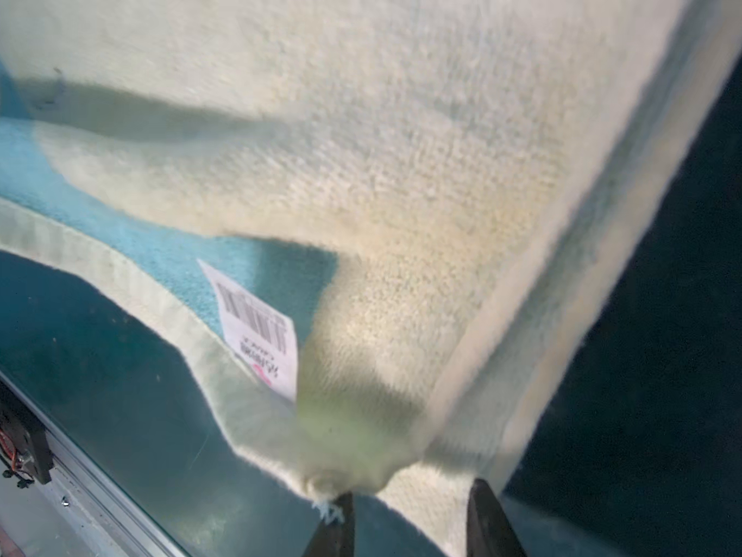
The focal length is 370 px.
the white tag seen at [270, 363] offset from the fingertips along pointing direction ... 4 centimeters
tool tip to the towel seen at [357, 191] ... 7 centimeters
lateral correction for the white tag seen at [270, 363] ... left
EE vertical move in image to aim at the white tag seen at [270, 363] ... up
